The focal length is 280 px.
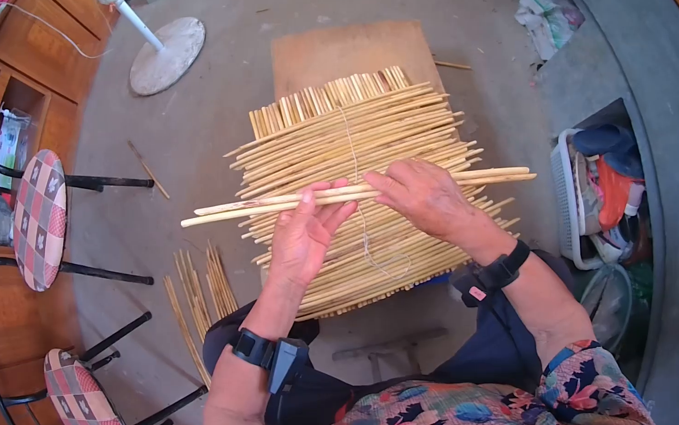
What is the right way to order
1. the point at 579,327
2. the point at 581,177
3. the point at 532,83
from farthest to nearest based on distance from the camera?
the point at 532,83 > the point at 581,177 > the point at 579,327

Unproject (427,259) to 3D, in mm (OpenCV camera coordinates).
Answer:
(178, 95, 549)

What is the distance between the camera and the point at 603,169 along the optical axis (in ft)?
1.726

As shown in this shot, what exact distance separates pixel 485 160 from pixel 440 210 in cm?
59.7

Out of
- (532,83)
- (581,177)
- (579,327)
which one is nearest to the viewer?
(579,327)

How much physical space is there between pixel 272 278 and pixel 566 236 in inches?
31.92

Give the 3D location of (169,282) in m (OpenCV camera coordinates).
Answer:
(-0.561, 0.229, 0.790)

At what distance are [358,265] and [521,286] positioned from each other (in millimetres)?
328

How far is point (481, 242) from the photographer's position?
30.4 centimetres

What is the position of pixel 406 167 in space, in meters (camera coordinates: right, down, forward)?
(0.078, -0.052, 0.320)

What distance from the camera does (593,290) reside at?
1.563 feet

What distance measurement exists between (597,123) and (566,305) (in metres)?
0.674

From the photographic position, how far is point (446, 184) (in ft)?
1.022

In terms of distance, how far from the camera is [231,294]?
780mm

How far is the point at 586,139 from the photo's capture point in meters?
0.611

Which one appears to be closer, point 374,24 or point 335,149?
point 335,149

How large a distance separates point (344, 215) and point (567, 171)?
2.319ft

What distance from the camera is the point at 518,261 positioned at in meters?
0.286

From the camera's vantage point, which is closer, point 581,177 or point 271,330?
point 271,330

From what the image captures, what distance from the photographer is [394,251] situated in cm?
55.2

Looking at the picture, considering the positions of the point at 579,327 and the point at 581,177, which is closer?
the point at 579,327

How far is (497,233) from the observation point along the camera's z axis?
0.999ft

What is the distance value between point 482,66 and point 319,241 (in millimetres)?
871
